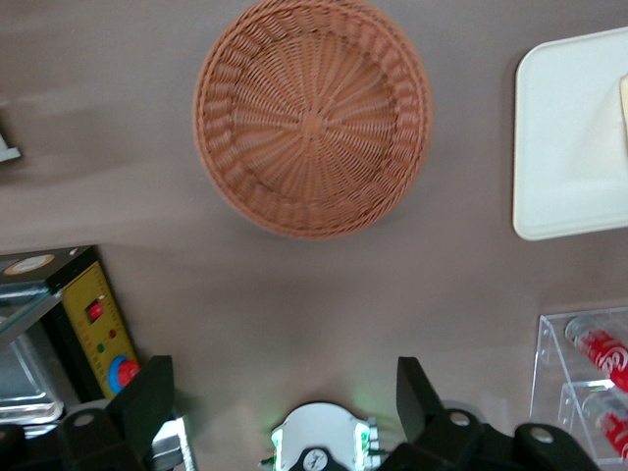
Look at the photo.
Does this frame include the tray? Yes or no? yes
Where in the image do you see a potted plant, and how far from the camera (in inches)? not in view
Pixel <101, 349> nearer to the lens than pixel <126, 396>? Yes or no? no
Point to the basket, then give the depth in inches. <311, 115>, 20 in
